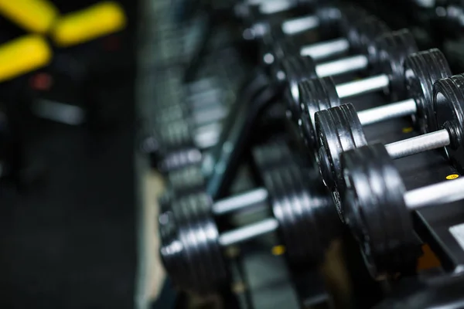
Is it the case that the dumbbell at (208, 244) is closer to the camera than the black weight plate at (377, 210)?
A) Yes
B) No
B
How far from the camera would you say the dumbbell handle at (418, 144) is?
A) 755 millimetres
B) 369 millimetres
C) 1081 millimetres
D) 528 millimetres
C
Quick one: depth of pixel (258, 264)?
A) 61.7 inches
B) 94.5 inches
A
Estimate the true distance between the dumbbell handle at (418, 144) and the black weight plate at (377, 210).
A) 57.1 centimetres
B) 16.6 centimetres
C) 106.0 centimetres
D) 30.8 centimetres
B
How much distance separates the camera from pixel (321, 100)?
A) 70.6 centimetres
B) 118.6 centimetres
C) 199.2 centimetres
B
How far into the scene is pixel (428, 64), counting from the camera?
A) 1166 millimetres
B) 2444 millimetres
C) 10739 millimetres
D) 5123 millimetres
A
